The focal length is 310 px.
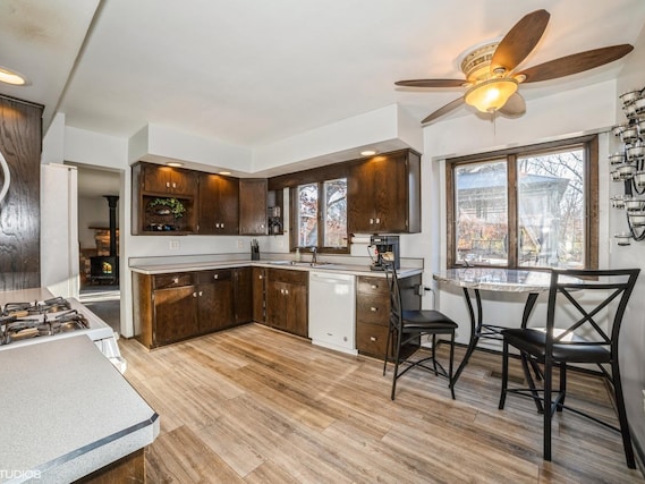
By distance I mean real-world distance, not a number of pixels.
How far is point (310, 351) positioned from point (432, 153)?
256 cm

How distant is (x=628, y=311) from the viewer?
2.15m

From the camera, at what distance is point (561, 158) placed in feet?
9.96

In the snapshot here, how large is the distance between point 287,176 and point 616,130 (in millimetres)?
3332

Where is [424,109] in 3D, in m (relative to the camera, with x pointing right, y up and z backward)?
(0.98, 1.29, -3.01)

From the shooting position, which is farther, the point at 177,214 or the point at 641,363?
the point at 177,214

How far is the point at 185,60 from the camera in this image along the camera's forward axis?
2.11 m

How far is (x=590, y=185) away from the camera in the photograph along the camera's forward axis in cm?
287

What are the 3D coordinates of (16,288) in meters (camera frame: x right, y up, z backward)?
(-1.82, -0.28, -1.75)

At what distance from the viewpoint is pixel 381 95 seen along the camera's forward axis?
2.71 meters

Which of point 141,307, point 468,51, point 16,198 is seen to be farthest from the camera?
point 141,307

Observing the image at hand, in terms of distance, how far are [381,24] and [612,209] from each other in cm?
245

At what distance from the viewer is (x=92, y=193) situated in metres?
7.30

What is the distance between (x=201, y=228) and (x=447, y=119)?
10.6 ft

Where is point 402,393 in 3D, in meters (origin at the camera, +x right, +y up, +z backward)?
(0.64, -1.21, -2.47)

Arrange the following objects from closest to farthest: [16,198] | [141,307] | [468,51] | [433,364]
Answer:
[16,198] → [468,51] → [433,364] → [141,307]

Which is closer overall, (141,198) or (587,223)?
(587,223)

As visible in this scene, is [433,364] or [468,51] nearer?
[468,51]

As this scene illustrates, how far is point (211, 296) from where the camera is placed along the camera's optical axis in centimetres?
380

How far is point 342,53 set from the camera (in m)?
2.09

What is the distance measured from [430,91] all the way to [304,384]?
2.68 metres

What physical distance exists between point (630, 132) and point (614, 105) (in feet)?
3.63

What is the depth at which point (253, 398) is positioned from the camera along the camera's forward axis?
7.80 feet
